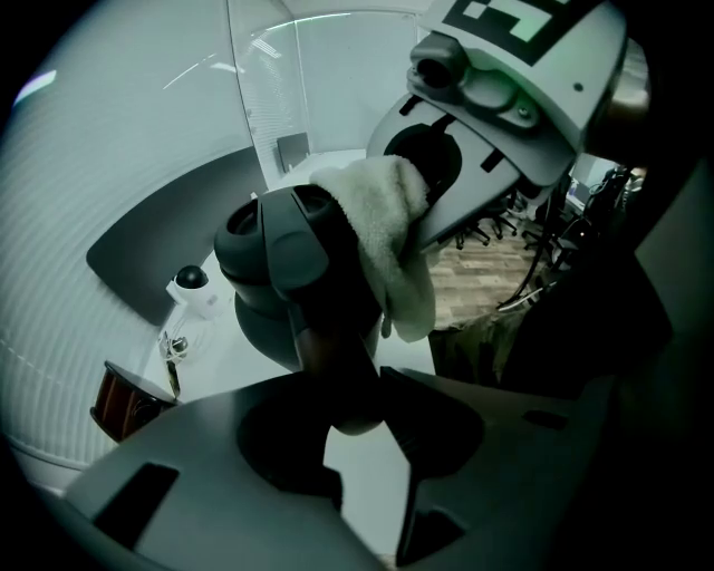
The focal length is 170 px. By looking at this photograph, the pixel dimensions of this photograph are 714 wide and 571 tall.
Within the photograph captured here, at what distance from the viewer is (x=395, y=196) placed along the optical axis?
0.257 ft

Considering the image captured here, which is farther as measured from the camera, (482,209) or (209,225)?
(209,225)

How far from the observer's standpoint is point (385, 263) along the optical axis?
0.09m

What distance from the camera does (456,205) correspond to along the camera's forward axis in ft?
0.26

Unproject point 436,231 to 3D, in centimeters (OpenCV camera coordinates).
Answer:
(4.6, -3.2, 9.0)

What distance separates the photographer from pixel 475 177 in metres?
0.07

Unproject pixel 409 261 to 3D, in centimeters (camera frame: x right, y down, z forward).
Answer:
(3.3, -1.5, 10.2)

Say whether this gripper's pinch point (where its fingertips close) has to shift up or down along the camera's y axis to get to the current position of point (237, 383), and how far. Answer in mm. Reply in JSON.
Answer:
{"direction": "down", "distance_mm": 102}

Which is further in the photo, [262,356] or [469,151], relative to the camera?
[262,356]

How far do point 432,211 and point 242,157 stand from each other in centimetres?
86.9

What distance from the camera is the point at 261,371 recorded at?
226 millimetres

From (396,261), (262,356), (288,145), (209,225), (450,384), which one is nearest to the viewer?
(450,384)

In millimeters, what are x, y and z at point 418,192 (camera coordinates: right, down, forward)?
(34, -51, 82)

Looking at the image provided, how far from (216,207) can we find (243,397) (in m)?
0.68

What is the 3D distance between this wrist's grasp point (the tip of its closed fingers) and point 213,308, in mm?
342

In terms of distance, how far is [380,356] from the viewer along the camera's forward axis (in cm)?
24.4

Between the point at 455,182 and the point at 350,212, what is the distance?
0.193 ft

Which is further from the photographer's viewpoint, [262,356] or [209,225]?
[209,225]

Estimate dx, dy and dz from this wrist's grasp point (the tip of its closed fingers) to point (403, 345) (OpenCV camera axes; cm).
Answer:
(6.7, 4.2, 14.6)

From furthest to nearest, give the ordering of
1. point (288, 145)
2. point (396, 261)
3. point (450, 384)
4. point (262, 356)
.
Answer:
point (288, 145), point (262, 356), point (396, 261), point (450, 384)

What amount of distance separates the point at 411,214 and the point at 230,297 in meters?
0.40

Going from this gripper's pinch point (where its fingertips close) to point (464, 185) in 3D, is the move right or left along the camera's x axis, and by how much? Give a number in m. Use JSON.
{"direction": "right", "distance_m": 0.048}

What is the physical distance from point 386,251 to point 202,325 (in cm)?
41.2

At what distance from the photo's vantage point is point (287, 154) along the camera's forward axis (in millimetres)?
951

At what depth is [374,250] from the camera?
0.08 metres

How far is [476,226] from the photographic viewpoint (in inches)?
63.69

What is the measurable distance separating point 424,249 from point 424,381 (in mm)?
74
